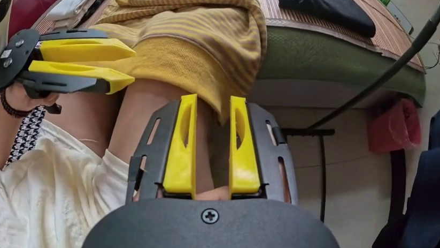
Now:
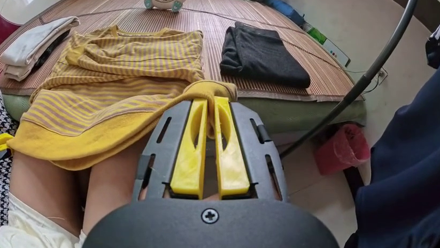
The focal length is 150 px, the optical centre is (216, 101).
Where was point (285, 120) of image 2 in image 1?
[348, 66]
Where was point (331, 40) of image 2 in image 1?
[394, 3]
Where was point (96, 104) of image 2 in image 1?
[148, 29]
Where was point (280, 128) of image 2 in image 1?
[342, 76]
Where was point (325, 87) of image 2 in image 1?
[390, 44]
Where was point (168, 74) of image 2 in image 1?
[223, 0]
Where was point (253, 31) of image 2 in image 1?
out of view
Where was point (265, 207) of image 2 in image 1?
on the gripper
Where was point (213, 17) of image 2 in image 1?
out of view
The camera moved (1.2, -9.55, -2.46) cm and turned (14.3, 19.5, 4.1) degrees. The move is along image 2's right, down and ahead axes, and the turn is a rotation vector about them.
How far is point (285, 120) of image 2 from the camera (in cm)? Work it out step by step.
Same point in image 1: (348, 66)
Lens distortion: too large to triangulate
Depth: about 50.8 cm
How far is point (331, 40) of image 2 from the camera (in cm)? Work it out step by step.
Same point in image 1: (394, 3)
Lens distortion: too large to triangulate
Depth: about 108.7 cm
